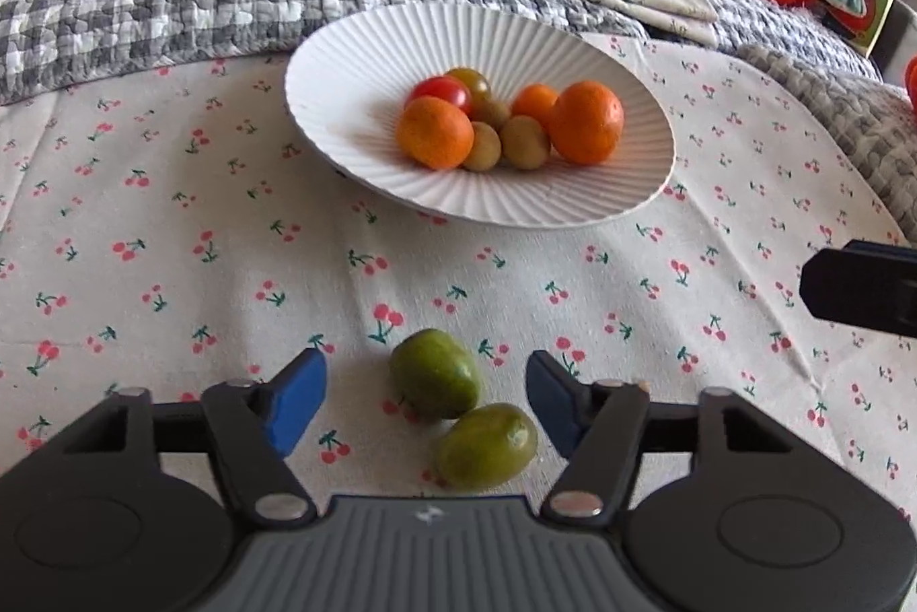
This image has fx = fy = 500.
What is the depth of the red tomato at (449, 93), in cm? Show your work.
True size ≈ 3.1 cm
Endpoints: (415, 87), (471, 98)
Size in pixels = √((471 - 415)² + (98 - 87)²) = 57 px
Distance from the camera = focal length × true size / size in pixels = 500 × 3.1 / 57 = 27.2 cm
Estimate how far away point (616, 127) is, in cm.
23.6
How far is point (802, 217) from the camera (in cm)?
28.1
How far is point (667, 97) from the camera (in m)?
0.360
